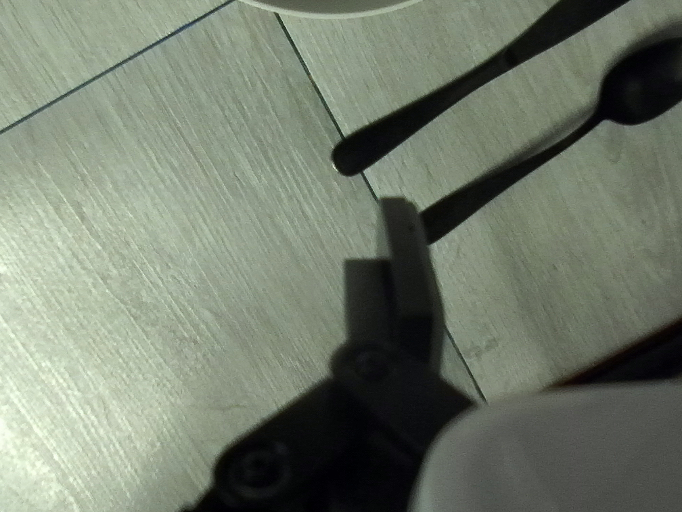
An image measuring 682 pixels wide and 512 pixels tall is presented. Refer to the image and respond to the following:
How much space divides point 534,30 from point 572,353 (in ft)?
0.68

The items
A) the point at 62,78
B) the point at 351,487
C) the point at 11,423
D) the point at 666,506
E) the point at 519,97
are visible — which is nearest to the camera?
the point at 666,506

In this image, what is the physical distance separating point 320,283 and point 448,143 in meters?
0.11

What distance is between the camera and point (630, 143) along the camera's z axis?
0.43m

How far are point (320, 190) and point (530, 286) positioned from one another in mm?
146

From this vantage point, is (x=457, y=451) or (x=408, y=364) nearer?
(x=457, y=451)

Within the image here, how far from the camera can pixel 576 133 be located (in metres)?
0.43

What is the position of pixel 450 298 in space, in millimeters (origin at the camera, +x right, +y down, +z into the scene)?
(68, 26, 455)

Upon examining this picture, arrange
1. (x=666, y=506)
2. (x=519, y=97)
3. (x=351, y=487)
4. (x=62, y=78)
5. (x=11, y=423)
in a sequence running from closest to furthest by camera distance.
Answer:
(x=666, y=506) → (x=351, y=487) → (x=62, y=78) → (x=519, y=97) → (x=11, y=423)

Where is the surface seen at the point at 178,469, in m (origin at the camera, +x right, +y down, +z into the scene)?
(-0.105, 0.137, 0.476)

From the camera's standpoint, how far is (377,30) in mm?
397

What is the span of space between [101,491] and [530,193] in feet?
1.08

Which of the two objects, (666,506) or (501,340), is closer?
(666,506)

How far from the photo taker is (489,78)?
16.23 inches

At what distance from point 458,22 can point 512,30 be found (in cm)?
3.1

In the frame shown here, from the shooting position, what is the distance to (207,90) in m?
0.40

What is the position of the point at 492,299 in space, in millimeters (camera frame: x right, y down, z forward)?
(94, 27, 459)

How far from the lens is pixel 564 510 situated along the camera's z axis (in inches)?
2.86

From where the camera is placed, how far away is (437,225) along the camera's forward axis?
438 millimetres

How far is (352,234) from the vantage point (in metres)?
0.43

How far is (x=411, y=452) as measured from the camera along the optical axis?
97mm

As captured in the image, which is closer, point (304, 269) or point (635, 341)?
point (304, 269)

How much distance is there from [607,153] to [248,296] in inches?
9.12
